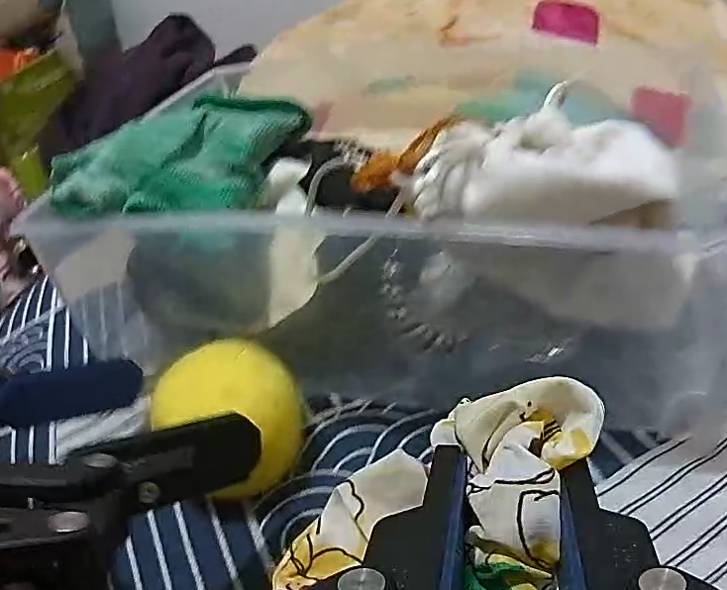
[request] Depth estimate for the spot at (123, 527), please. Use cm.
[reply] I'd estimate 11.2 cm.
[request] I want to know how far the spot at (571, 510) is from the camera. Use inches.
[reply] Close to 3.6 in.
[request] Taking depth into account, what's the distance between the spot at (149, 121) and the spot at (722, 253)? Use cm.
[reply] They're about 20.4 cm apart.
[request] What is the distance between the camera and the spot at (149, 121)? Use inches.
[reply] Its depth is about 8.8 in.
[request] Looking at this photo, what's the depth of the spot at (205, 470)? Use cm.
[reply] The depth is 14.3 cm.
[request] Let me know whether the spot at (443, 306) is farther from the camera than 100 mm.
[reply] Yes.
